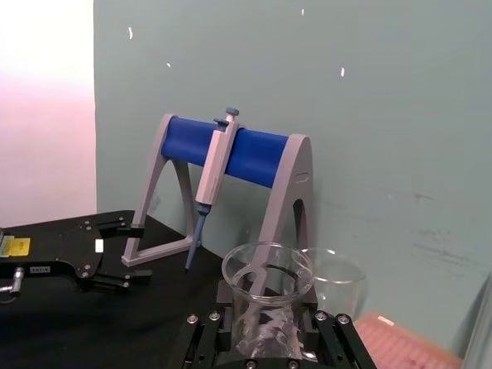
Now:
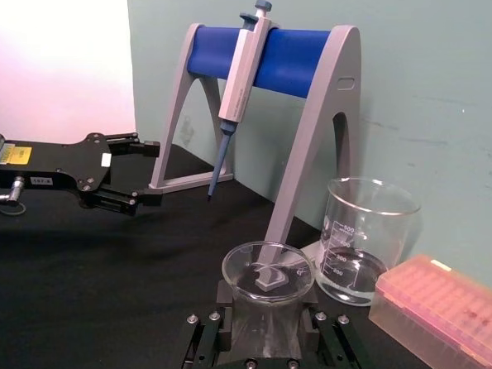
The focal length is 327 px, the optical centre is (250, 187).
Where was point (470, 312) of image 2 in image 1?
[411, 360]
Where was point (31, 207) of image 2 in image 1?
hidden
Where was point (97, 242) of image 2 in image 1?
[79, 321]
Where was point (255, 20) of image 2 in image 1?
[227, 123]
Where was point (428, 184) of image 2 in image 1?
[370, 253]
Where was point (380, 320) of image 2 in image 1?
out of view
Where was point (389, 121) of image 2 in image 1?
[336, 201]
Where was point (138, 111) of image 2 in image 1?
[100, 177]
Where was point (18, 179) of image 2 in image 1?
[19, 270]
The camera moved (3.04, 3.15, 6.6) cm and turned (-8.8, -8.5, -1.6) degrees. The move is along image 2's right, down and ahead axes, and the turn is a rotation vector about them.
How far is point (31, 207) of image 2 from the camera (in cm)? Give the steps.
Same point in image 1: hidden, so can't triangulate
Depth ≈ 47.8 cm
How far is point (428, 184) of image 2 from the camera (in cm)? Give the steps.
Same point in image 1: (370, 253)
Lens distortion: small
With the camera's turn undone = (370, 253) rotated by (8.8, 8.5, 1.6) degrees = (424, 209)
Disparity in y = 209 - 184 = 25 px
Pixels from centre = 209 - 187 = 22 px
Depth = (focal length · move down - pixels from centre · move ahead) / disparity = (327 · 3.15 - 22 · 6.6) / 25 = (1030.05 - 145.2) / 25 = 884.85 / 25 = 35.4 cm
